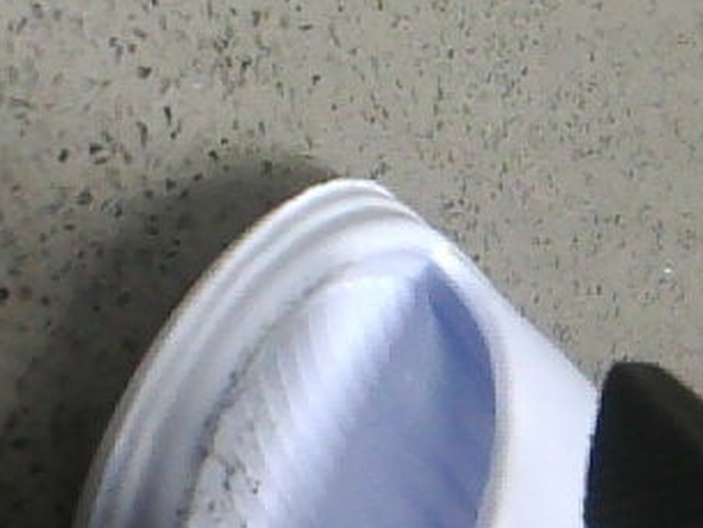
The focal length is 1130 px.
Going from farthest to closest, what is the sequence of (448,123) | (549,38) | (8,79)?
(549,38)
(448,123)
(8,79)

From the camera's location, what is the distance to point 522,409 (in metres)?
0.17

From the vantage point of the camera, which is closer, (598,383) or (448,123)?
(448,123)

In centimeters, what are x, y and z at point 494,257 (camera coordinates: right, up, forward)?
(3.0, 0.2, 24.5)

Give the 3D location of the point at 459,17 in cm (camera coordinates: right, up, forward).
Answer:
(2.2, 5.0, 23.1)

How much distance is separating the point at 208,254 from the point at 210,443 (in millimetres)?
41

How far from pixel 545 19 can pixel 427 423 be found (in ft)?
0.39

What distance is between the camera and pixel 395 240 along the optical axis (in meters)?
0.17

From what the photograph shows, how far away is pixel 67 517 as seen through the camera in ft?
0.51

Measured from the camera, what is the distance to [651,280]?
0.31 m

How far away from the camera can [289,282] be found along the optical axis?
5.74 inches

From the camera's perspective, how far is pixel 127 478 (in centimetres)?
13.1

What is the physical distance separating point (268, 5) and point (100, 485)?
0.09 metres

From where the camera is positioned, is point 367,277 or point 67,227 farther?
point 367,277

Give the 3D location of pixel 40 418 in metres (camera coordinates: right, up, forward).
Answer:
(-0.041, -0.020, 0.151)

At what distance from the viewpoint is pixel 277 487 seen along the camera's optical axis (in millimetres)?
160

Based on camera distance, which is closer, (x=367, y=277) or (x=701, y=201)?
(x=367, y=277)

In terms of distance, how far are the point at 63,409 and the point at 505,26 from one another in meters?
0.14

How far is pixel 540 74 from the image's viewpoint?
0.26 meters

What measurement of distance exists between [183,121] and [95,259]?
26mm

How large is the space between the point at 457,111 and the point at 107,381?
0.335 feet

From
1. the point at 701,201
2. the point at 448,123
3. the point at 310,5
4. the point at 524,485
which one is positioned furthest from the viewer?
the point at 701,201

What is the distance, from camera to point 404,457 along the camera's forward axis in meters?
0.17
